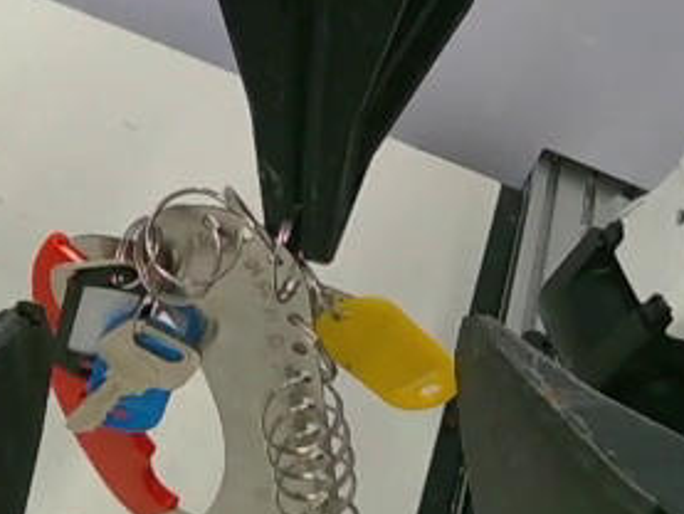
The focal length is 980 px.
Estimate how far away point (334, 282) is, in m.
0.590
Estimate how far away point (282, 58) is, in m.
0.198
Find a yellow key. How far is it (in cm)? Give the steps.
Position in the image: (369, 334)
Opposite edges: (363, 382), (413, 325)
Span in pixels = sqrt((413 - 363)^2 + (382 - 325)^2) = 76 px
Physical span: about 1.9 cm
Depth = focal length * physical span / span in pixels = 980 * 1.9 / 76 = 24.5 cm
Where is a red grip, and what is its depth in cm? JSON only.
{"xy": [122, 455], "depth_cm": 30.6}
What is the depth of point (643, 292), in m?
0.405
